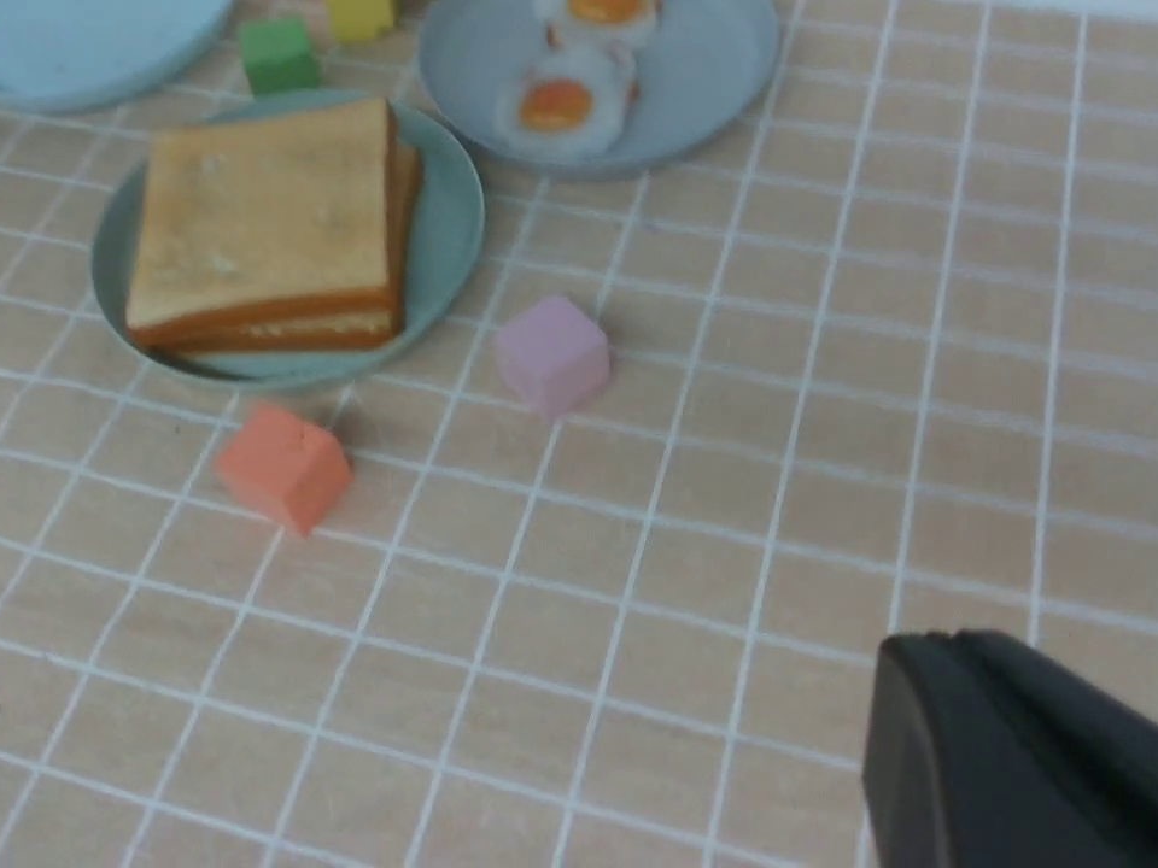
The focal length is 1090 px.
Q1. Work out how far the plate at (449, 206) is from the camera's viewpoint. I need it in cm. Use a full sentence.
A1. The plate at (449, 206) is at a depth of 53.0 centimeters.

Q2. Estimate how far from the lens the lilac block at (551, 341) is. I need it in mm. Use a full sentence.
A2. The lilac block at (551, 341) appears at a camera distance of 449 millimeters.

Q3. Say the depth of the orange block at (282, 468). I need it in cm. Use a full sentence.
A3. From the lens, the orange block at (282, 468) is about 43.0 centimeters away.

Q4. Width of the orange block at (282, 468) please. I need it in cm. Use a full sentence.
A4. The estimated width of the orange block at (282, 468) is 4.8 centimeters.

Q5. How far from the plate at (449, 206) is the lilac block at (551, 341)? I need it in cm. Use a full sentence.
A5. Between the lilac block at (551, 341) and the plate at (449, 206), the distance is 12.0 centimeters.

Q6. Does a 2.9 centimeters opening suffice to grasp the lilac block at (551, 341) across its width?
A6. No.

